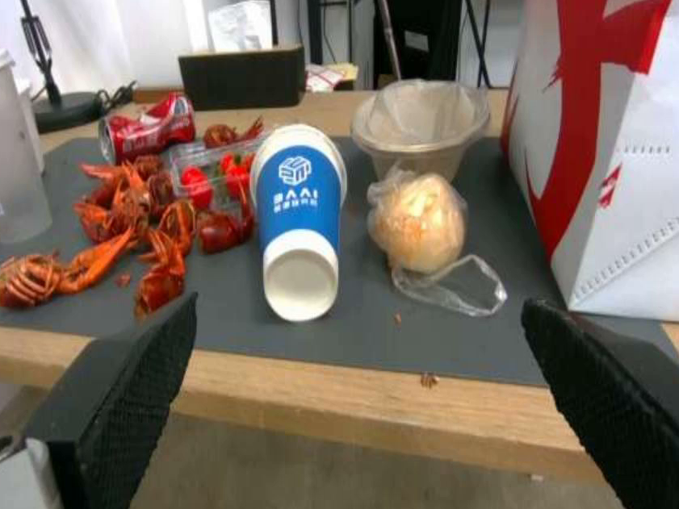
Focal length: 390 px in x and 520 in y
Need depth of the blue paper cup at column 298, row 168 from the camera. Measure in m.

Around 0.322 m.

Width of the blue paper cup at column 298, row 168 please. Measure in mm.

Close to 65 mm.

